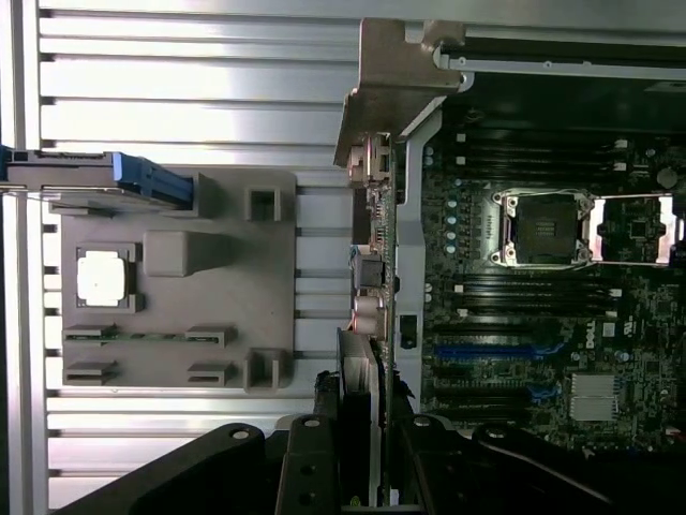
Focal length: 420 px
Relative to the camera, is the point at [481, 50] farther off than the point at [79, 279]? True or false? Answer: false
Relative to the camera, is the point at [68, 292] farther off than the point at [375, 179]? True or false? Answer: true
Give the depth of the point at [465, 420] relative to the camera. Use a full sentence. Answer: From the lens, the point at [465, 420] is about 0.399m away.
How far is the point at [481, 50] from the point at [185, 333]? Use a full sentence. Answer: Measured in 3D, the distance from the point at [481, 50] to the point at [185, 333] is 0.319m.
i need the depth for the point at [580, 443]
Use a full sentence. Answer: Seen from the camera, the point at [580, 443] lies at a depth of 0.405m.
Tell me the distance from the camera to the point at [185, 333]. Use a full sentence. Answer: Measured from the camera, the point at [185, 333] is 0.378m away.
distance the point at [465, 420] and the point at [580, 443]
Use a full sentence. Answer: The point at [580, 443] lies at a distance from the point at [465, 420] of about 0.117m.
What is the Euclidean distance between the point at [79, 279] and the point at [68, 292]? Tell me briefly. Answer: Straight-line distance, the point at [79, 279] to the point at [68, 292]: 0.027m.
